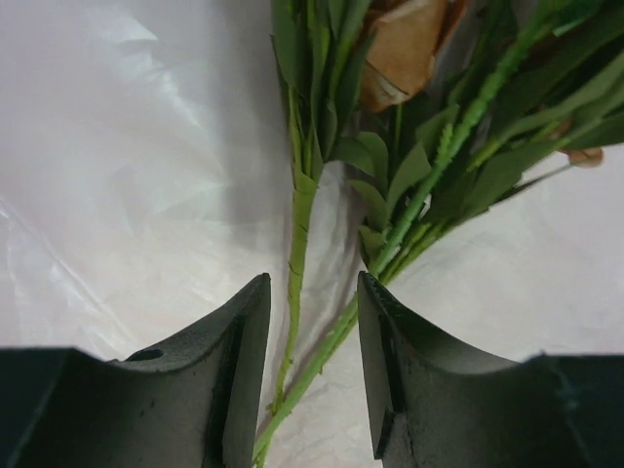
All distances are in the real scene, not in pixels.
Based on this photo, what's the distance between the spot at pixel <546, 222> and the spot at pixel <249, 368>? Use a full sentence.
In the real scene, the spot at pixel <546, 222> and the spot at pixel <249, 368> are separated by 16.3 cm, point to point.

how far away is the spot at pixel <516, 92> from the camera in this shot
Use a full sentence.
By my estimate, the spot at pixel <516, 92> is 12.4 cm from the camera.

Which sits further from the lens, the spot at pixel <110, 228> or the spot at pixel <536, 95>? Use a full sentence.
Comparing how far the spot at pixel <536, 95> and the spot at pixel <110, 228> are from the camera, the farther is the spot at pixel <110, 228>.

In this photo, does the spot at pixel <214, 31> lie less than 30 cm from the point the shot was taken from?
Yes

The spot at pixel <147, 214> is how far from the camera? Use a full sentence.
The estimated depth of the spot at pixel <147, 214> from the camera is 15.7 cm.

